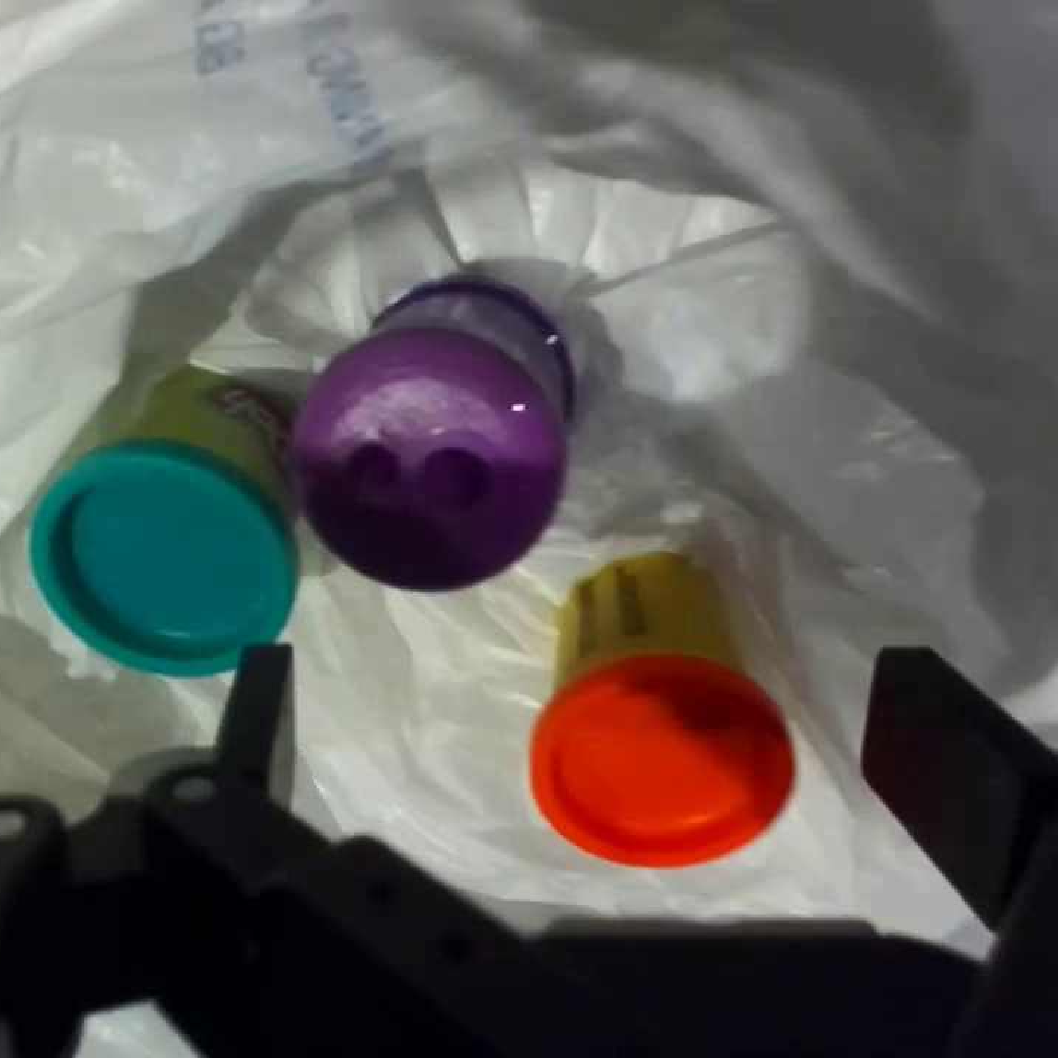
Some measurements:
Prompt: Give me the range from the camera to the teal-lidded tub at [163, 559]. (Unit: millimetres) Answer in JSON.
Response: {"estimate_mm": 205}

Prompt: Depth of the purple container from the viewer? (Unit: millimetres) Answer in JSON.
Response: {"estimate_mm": 171}

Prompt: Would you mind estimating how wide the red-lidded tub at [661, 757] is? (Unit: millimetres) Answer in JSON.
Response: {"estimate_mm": 47}

